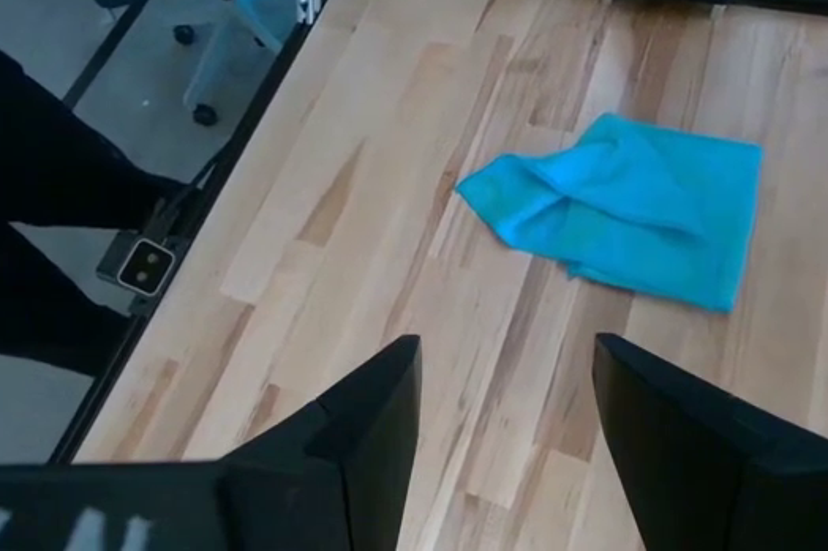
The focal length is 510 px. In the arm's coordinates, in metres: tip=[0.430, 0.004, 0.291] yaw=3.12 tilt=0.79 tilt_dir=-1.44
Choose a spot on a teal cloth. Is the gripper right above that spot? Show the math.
Teal cloth: at (629, 206)
Spot straight below the gripper: (538, 455)
Gap right in the picture ≈ 0.083 m
Gap up in the picture ≈ 0.187 m
Picture right, in the arm's axes = (cos(yaw), sin(yaw)) = (cos(3.12), sin(3.12)) = (-1.000, 0.022)
Picture up, in the arm's axes = (-sin(yaw), cos(yaw)) = (-0.022, -1.000)
Move = gap right × picture right + gap up × picture up = 0.083 × (-1.000, 0.022) + 0.187 × (-0.022, -1.000) = (-0.087, -0.185) m
New position = tip + move = (0.430, 0.004) + (-0.087, -0.185) = (0.343, -0.181) m
Distance to move = √((-0.087)² + (-0.185)²) = 0.204 m
Lined up (within 0.02 m)? 0.204 ≥ 0.02, so no
